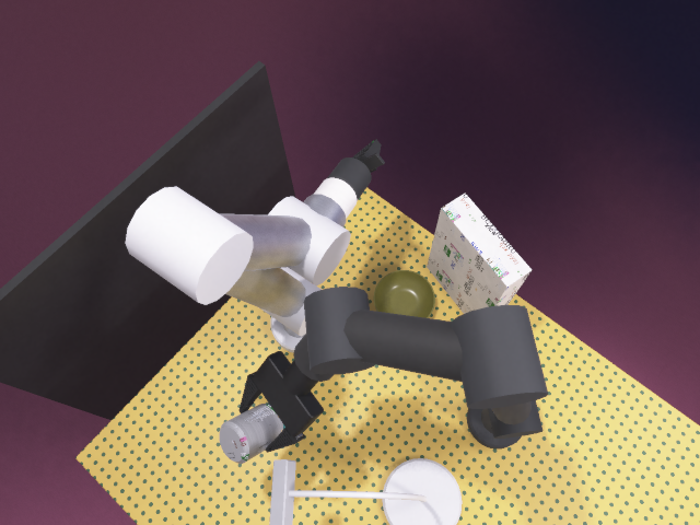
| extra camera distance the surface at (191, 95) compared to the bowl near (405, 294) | 1.1 m |
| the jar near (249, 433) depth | 0.9 m |
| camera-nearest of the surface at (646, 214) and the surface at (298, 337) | the surface at (298, 337) |
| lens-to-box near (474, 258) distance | 1.1 m |
